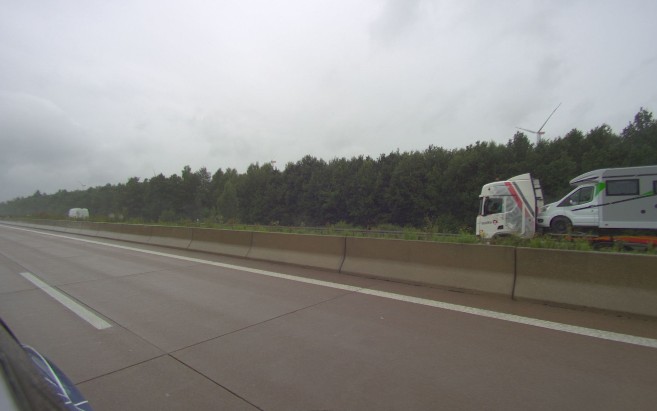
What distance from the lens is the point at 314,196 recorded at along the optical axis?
71.4 metres

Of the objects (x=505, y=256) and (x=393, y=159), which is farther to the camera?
(x=393, y=159)

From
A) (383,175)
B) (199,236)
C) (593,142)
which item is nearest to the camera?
(199,236)

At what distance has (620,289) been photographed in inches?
184

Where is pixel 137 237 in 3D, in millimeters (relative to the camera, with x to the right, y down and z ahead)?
(-8545, 1492, 15664)

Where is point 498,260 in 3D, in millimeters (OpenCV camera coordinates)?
(2935, 913, 5715)

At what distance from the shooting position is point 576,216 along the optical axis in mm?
14201

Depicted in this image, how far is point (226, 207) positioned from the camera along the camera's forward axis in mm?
66482

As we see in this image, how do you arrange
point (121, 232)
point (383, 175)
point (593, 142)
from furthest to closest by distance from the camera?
point (383, 175) > point (593, 142) > point (121, 232)

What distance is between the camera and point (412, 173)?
194 feet

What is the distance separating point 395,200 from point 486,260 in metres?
52.9

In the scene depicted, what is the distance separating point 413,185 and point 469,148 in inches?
554

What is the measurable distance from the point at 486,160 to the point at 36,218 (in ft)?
184

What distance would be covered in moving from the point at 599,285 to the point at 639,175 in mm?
11982

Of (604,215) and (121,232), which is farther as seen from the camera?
(121,232)

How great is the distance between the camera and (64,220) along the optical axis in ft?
86.5

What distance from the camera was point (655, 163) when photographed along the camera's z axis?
12.8 m

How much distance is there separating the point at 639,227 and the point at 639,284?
38.0 ft

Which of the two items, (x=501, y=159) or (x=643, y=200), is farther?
(x=501, y=159)

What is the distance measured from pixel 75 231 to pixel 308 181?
2200 inches

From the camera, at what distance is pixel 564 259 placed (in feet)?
16.8

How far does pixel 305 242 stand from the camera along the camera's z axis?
28.5ft

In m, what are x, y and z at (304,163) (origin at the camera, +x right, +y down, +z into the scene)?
(-4.29, -9.11, 79.03)
